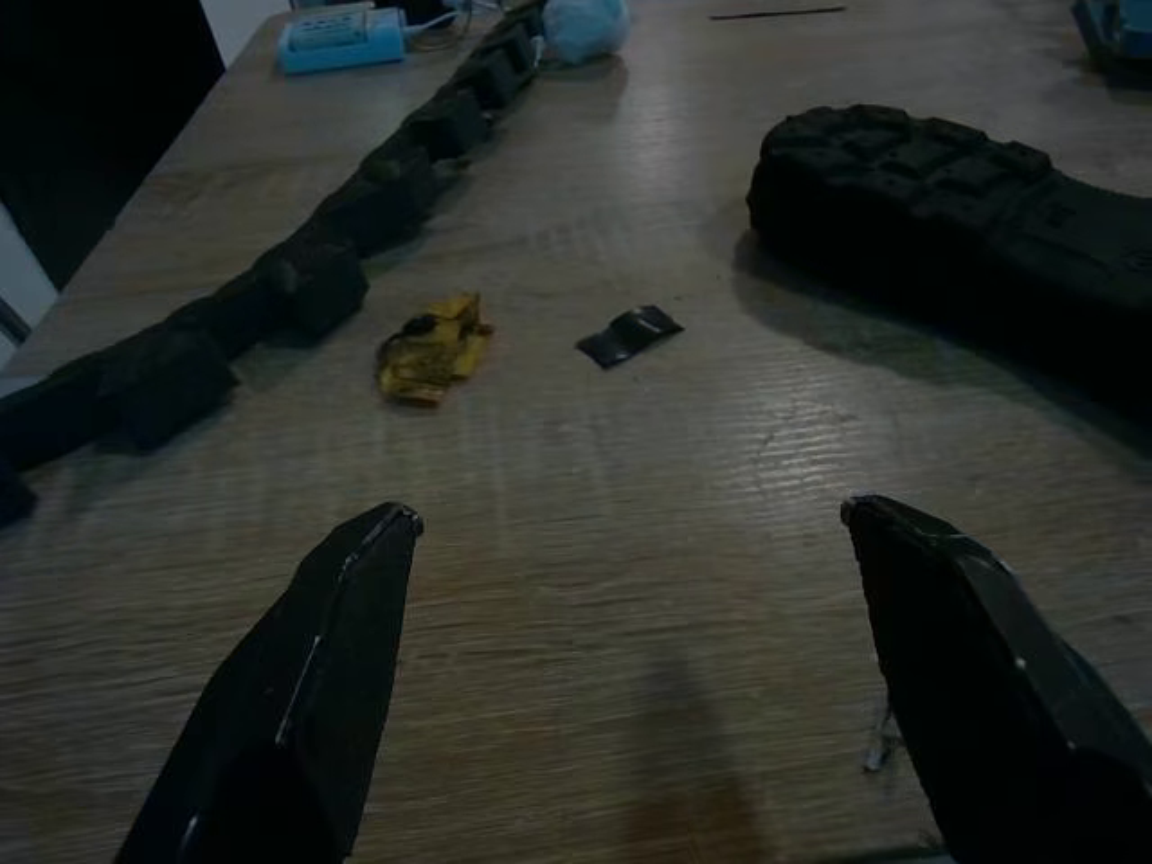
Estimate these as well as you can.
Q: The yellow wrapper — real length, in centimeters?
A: about 4.5 cm
